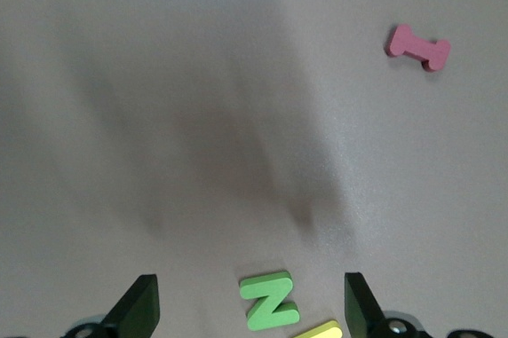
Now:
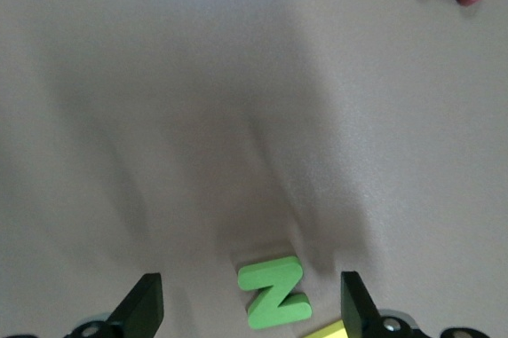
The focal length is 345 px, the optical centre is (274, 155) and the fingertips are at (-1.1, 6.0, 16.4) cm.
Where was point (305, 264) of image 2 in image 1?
[295, 279]
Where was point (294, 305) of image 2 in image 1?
[285, 312]
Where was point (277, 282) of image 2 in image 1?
[272, 293]
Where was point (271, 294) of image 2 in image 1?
[266, 302]
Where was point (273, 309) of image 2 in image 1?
[268, 314]
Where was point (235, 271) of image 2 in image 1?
[238, 283]
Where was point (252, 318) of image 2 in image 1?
[251, 322]
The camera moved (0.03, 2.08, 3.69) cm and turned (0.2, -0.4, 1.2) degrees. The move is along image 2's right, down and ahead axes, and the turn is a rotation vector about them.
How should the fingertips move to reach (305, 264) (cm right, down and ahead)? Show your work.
Match in image 1: (295, 279)
Lens distortion: small
Corrected for the turn = (295, 279) rotated by (-0.2, 0.4, -1.2) degrees = (300, 280)
Parallax in y = 280 − 264 = 16 px
Pixels from centre = 280 − 155 = 125 px
Depth = (focal length × move down − pixels from centre × move ahead) ÷ parallax = (345 × 2.08 − 125 × 3.69) ÷ 16 = (717.6 − 461.25) ÷ 16 = 256.35 ÷ 16 = 16.0 cm
Right of the camera = (x − centre x) × depth ÷ focal length = (305 − 274) × 16.0 ÷ 345 = 1.4 cm
Down from the camera = (y − centre y) × depth ÷ focal length = (264 − 155) × 16.0 ÷ 345 = 5.1 cm
Offset = (right, down, depth) − fingertips = (1.4, 5.1, 16.0) − (-1.1, 6.0, 16.4) = (2.5, -0.9, -0.4) cm
Between the fingers? maybe
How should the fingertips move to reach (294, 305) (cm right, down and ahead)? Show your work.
Match in image 1: (285, 312)
Lens distortion: small
Corrected for the turn = (285, 312) rotated by (-0.2, 0.4, -1.2) degrees = (291, 313)
Parallax in y = 313 − 305 = 8 px, too small to triangulate
Estimated depth ≈ 16.4 cm
Right of the camera = (x − centre x) × depth ÷ focal length = (294 − 274) × 16.4 ÷ 345 = 1.0 cm
Down from the camera = (y − centre y) × depth ÷ focal length = (305 − 155) × 16.4 ÷ 345 = 7.1 cm
Offset = (right, down, depth) − fingertips = (1.0, 7.1, 16.4) − (-1.1, 6.0, 16.4) = (2.1, 1.1, 0.0) cm
Between the fingers? maybe
